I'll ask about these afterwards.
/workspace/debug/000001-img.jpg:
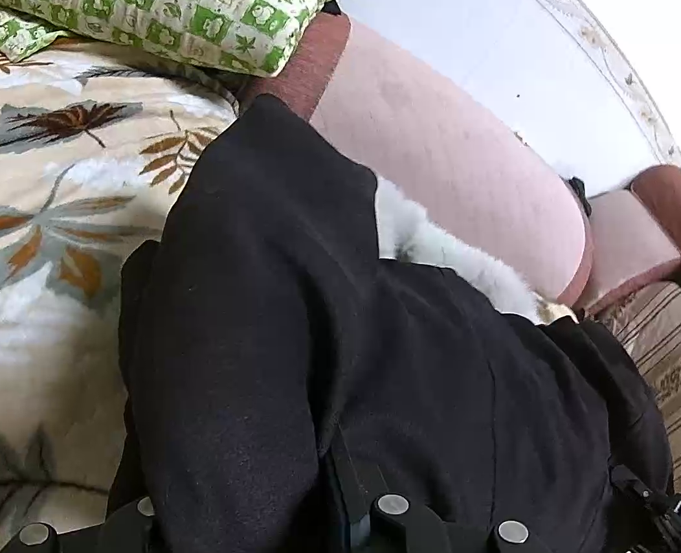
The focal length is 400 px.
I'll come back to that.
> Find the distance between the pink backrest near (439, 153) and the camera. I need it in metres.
Around 0.586 m.
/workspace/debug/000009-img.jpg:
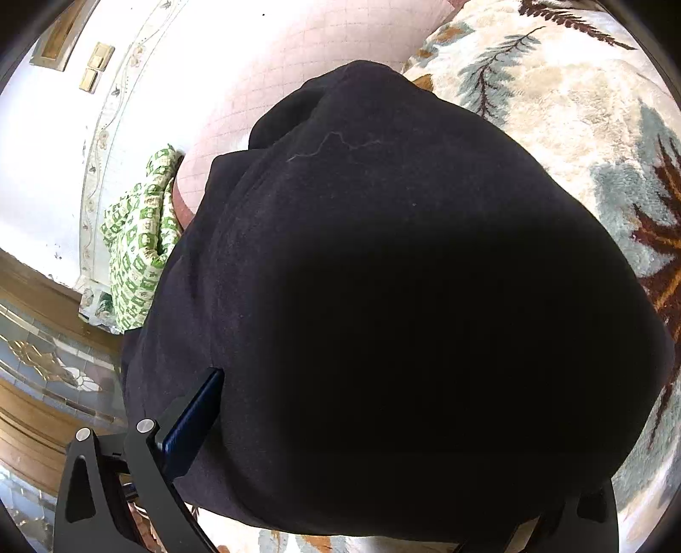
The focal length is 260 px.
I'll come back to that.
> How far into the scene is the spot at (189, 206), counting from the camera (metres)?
Around 0.464 m.
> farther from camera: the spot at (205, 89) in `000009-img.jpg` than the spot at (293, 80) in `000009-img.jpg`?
Yes.
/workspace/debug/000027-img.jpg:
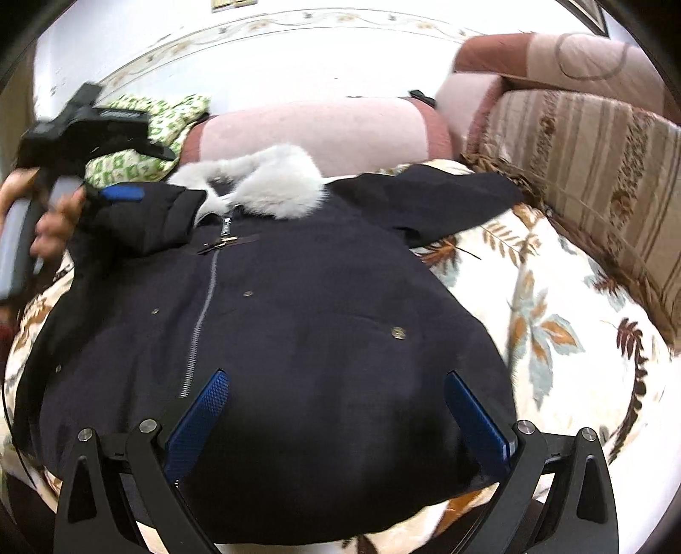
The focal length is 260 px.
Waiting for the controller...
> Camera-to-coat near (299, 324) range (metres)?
Around 0.201 m.
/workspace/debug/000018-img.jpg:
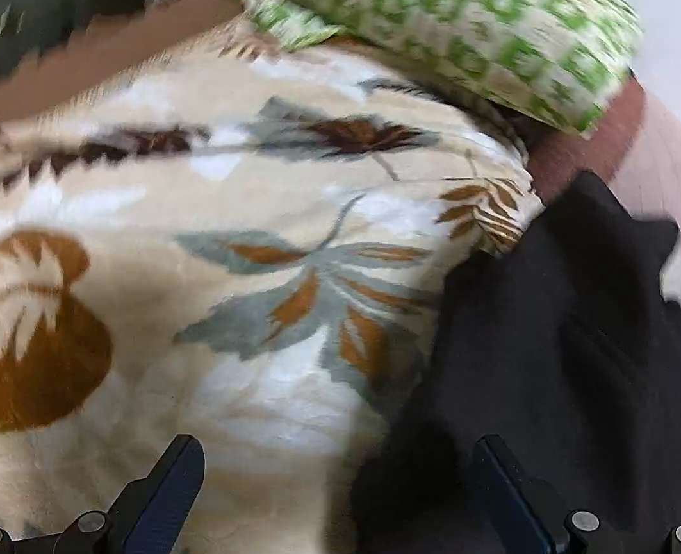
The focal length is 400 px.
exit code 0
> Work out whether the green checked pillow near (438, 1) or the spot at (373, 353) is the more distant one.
The green checked pillow near (438, 1).
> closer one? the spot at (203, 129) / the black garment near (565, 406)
The black garment near (565, 406).
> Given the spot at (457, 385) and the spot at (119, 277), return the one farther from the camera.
The spot at (119, 277).
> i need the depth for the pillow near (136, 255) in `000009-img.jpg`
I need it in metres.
Around 0.425 m.
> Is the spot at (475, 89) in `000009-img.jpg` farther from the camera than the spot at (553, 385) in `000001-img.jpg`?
No.
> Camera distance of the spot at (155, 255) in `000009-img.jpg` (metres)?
Around 0.442 m.
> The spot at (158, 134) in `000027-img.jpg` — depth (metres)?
Around 0.455 m.
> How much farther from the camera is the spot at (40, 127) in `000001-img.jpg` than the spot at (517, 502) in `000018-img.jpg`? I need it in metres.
0.202 m.
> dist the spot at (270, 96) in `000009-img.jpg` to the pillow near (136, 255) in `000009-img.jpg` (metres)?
Around 0.404 m.
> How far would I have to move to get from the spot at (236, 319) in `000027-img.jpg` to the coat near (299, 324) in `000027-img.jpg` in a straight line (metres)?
Around 0.061 m.
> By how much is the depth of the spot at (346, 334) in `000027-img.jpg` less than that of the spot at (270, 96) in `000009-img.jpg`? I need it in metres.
0.140 m.
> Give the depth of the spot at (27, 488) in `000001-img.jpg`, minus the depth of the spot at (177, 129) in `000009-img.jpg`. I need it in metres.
-0.408 m.
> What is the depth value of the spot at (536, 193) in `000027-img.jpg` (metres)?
Around 0.446 m.
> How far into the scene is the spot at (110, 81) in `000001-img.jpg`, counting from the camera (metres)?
Around 0.368 m.
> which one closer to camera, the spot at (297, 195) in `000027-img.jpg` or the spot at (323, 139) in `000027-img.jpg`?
The spot at (297, 195) in `000027-img.jpg`.
